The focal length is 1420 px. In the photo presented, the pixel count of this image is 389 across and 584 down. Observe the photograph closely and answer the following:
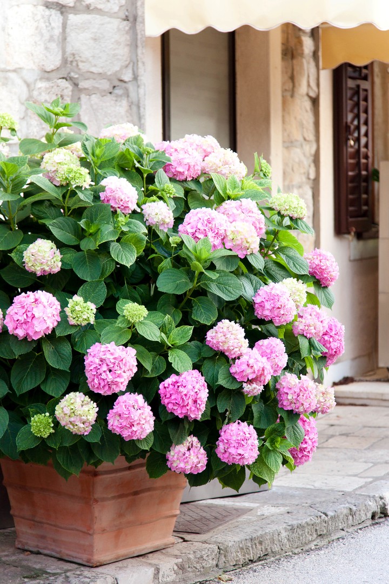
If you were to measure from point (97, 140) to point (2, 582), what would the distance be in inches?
64.0

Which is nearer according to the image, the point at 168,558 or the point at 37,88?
the point at 168,558

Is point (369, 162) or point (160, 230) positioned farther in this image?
point (369, 162)

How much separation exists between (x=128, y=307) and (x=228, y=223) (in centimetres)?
57

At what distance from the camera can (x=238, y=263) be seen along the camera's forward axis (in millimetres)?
4953

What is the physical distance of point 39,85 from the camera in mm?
6655

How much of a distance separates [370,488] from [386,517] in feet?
0.66

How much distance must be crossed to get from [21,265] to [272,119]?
5407 millimetres

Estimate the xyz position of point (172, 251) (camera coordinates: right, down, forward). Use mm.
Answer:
(-79, -143, 5007)

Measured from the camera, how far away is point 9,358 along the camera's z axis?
15.3 ft

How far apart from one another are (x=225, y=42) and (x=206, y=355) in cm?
566

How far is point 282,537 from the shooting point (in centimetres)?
590

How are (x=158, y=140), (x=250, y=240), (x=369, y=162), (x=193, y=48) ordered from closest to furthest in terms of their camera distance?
(x=250, y=240)
(x=158, y=140)
(x=193, y=48)
(x=369, y=162)

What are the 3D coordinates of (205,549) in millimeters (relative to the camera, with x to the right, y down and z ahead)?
(43, 991, 5482)

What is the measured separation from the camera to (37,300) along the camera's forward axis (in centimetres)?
453

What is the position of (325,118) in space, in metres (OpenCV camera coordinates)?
(1.01, -1.33, 10.93)

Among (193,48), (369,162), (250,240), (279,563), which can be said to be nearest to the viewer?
(250,240)

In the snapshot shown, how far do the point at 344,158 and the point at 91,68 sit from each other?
455 cm

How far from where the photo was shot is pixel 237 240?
15.9 ft

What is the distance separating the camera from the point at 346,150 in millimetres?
11199

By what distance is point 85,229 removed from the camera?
189 inches

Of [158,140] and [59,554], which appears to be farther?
[158,140]

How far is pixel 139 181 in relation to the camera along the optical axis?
205 inches
